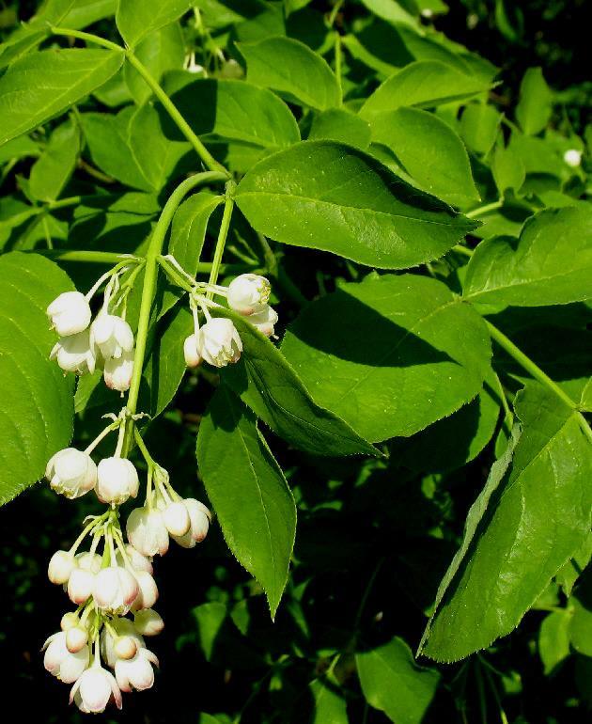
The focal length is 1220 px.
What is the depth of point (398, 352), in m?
0.38
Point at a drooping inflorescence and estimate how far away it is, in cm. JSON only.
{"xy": [115, 479], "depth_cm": 32.7}
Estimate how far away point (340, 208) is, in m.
0.35
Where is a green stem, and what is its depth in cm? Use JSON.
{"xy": [152, 282], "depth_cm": 33.3}
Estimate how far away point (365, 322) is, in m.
0.39
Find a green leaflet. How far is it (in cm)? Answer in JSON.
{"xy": [347, 207], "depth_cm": 35.1}
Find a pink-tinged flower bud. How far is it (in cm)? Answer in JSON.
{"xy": [148, 531], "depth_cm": 34.2}
